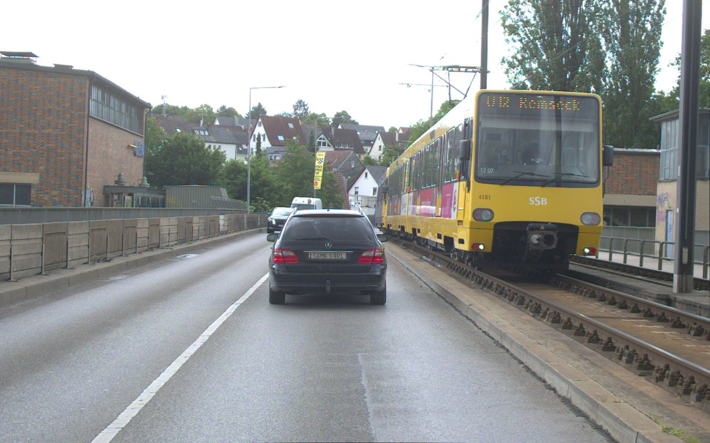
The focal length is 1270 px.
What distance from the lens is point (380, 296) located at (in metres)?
18.6

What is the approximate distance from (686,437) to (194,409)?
3.76 metres

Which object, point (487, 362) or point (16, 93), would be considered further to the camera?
point (16, 93)

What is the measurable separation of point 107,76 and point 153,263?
44042 mm

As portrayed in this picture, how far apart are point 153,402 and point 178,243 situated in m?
28.9

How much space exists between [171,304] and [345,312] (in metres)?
2.88

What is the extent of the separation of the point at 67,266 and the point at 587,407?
15739 millimetres

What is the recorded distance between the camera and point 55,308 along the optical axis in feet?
60.6

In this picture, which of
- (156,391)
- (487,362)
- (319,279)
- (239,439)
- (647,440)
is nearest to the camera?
(647,440)

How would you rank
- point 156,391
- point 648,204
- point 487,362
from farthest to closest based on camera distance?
1. point 648,204
2. point 487,362
3. point 156,391

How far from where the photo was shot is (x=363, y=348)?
45.3ft

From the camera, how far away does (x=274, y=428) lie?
29.5 ft

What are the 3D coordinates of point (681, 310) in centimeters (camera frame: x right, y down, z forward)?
(484, 136, 1863)

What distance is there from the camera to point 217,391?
415 inches

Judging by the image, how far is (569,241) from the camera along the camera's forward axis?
25.7 meters

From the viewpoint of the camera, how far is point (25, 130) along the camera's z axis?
7245 cm

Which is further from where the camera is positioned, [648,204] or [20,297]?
[648,204]

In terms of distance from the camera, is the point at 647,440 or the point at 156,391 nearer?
the point at 647,440

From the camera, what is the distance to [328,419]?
30.4 feet

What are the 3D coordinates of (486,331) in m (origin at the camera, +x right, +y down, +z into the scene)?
(1.65, 1.40, 15.63)

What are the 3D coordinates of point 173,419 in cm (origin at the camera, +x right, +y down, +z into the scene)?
(-130, 146, 919)

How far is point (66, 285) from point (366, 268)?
598 centimetres

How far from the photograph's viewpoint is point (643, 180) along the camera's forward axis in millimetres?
71816
